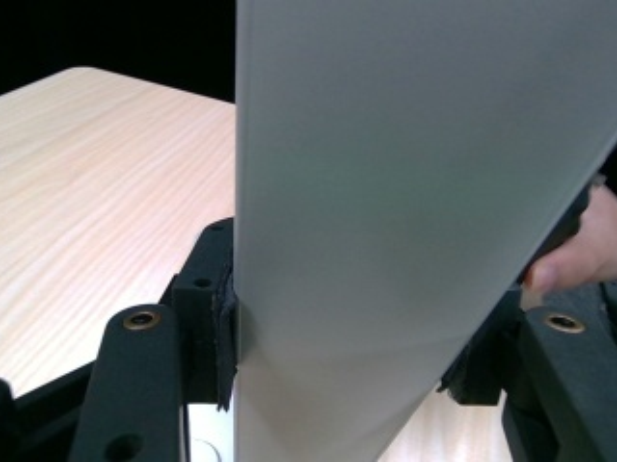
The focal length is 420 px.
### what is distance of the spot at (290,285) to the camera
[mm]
76 millimetres

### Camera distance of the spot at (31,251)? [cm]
30.2 centimetres

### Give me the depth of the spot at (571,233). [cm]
21.4 centimetres

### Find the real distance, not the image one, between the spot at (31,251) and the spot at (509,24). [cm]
34.5 centimetres

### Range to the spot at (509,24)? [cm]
4.6 centimetres

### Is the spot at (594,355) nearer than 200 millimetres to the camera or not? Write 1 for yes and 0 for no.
1

